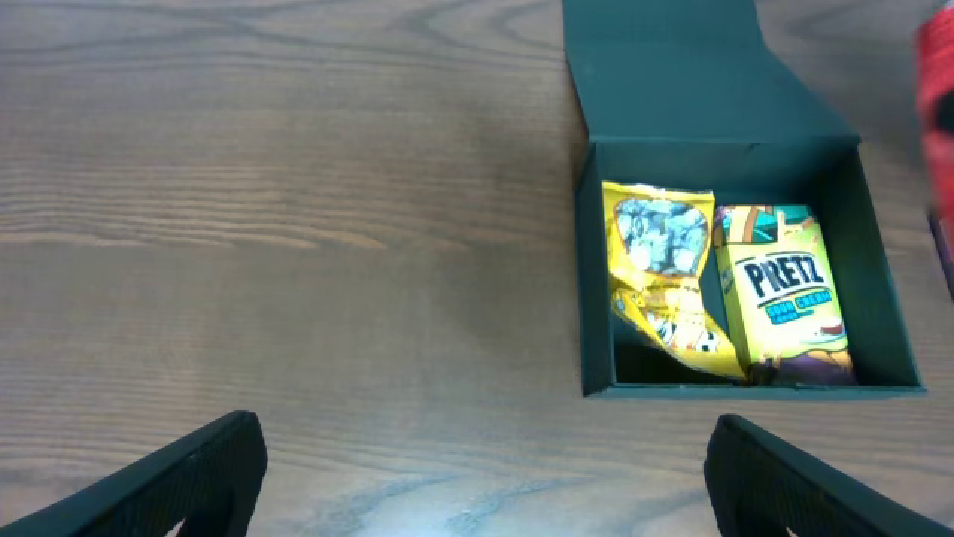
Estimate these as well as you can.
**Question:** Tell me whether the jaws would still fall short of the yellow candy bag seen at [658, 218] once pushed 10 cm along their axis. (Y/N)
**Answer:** Y

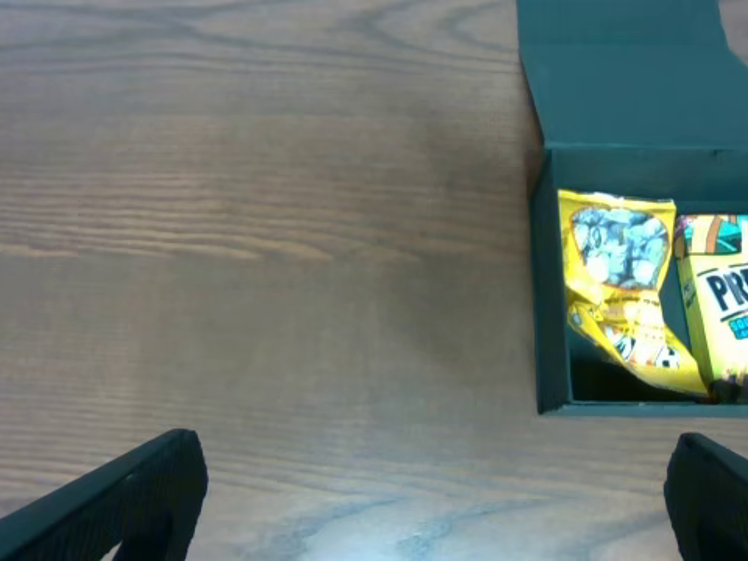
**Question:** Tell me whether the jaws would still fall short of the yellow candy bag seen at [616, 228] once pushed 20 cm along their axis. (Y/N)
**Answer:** Y

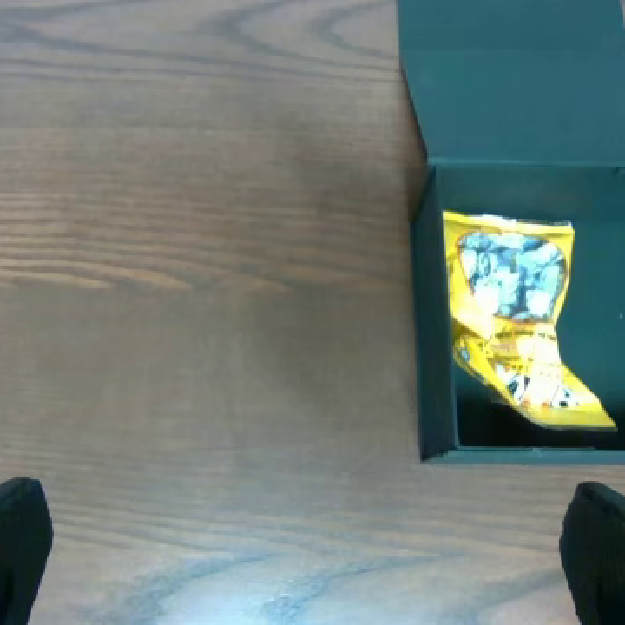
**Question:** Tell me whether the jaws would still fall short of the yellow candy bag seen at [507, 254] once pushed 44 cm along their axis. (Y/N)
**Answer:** N

